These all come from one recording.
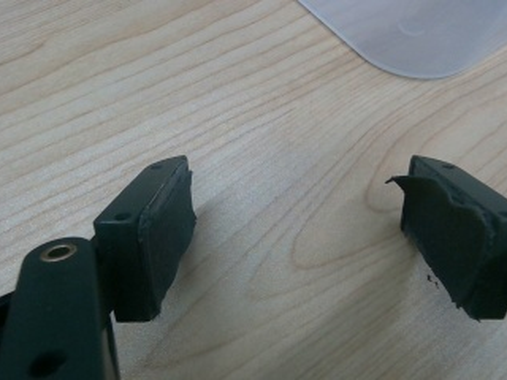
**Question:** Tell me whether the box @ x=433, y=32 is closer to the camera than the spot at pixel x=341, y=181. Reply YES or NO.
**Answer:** NO

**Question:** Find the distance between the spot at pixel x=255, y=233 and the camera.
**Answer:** The spot at pixel x=255, y=233 sits about 0.108 m away.

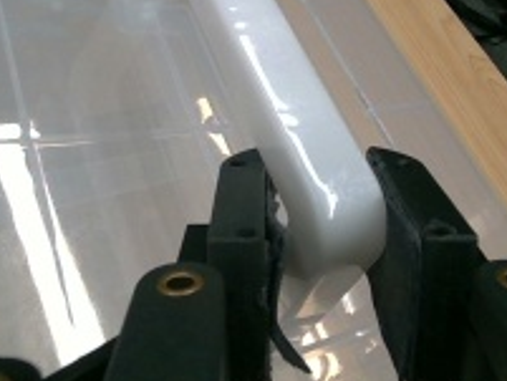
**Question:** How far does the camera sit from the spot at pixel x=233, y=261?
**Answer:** It's roughly 0.077 m from the lens.

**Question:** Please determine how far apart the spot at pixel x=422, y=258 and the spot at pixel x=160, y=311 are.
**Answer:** Looks like 0.035 m.

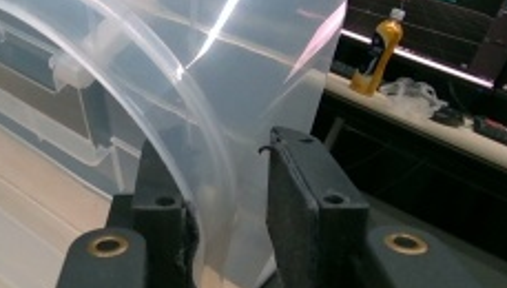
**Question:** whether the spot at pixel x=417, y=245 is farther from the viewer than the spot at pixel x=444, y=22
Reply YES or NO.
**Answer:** NO

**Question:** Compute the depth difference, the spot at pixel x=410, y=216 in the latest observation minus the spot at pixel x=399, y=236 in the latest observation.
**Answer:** The spot at pixel x=410, y=216 in the latest observation is 1.627 m farther back.

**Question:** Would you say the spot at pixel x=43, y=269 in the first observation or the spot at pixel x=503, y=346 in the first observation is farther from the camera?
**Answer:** That would be the spot at pixel x=503, y=346 in the first observation.

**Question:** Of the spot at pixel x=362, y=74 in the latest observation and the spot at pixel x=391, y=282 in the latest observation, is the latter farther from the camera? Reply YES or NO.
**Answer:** NO

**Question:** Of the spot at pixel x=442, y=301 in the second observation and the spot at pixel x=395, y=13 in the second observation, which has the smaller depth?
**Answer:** The spot at pixel x=442, y=301 in the second observation is closest.

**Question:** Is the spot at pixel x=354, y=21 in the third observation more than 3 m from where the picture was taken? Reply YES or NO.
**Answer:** NO

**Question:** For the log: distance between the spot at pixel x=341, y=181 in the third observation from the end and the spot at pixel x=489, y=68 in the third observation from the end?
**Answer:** Around 0.082 m.

